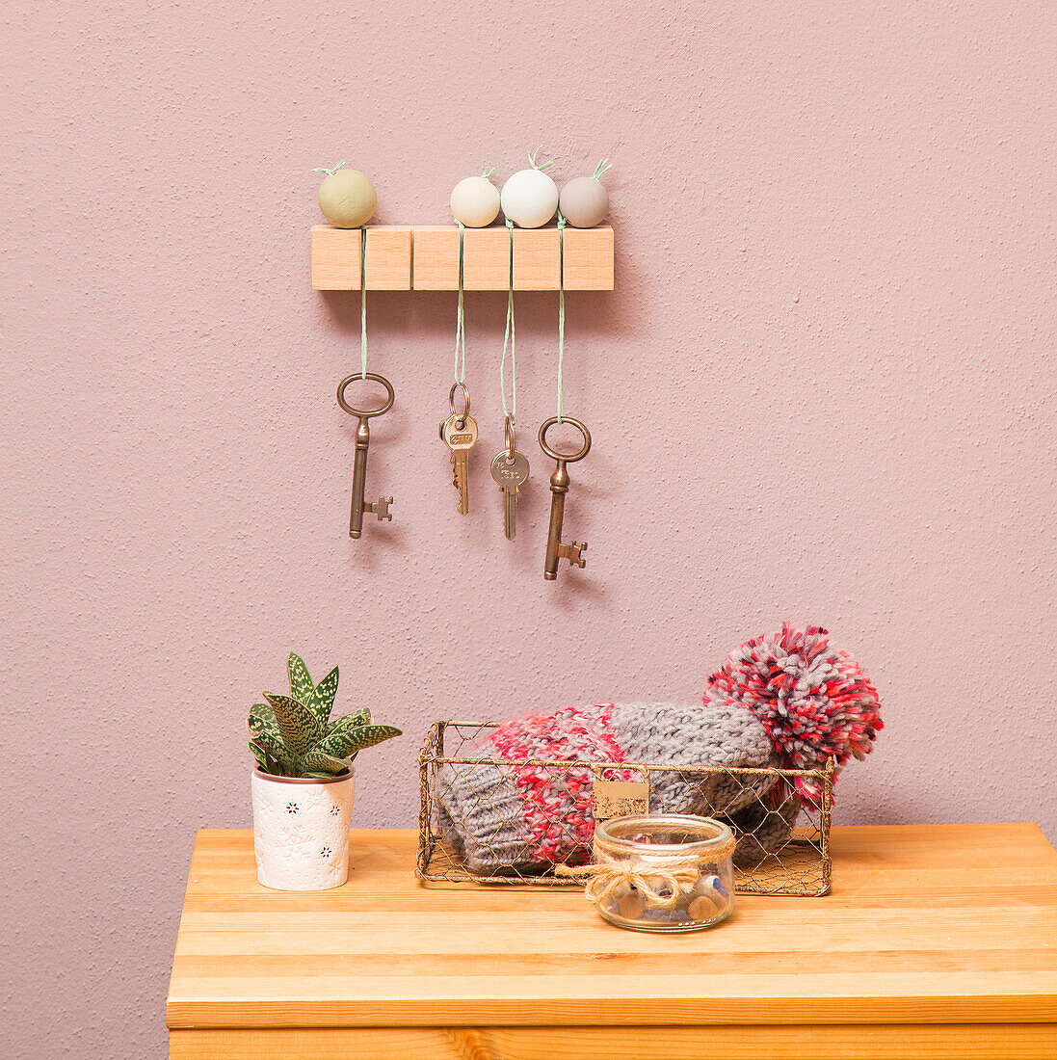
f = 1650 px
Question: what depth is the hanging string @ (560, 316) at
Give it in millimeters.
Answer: Maybe 1001 mm.

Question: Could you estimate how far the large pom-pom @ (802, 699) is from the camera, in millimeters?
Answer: Looks like 903 mm.

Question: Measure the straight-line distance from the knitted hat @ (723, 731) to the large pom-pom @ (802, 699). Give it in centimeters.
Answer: Roughly 4.8 cm.

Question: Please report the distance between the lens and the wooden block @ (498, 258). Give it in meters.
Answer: It's roughly 0.970 m from the lens.

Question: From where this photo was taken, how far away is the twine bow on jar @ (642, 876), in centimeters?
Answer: Roughly 82.9 cm.

